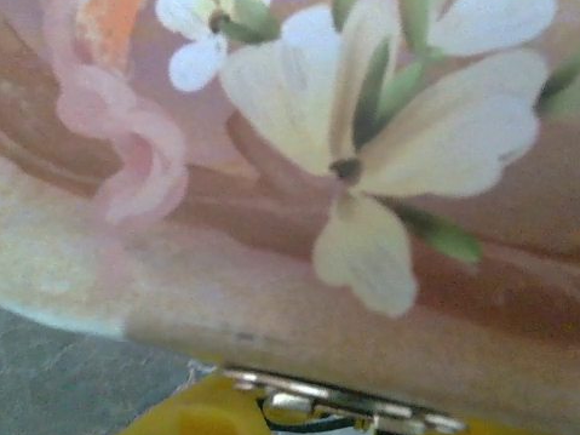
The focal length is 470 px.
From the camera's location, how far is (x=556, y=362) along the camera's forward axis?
2.04 inches

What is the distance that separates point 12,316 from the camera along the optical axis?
0.202 metres

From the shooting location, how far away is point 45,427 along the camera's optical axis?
7.79 inches

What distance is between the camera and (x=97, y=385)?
0.190 m

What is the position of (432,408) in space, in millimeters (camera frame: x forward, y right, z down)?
(57, 18, 24)

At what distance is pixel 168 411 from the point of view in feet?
0.240

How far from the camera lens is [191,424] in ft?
0.235

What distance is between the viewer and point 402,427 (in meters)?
0.060

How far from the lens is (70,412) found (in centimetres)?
19.4

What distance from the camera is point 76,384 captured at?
19.3 centimetres
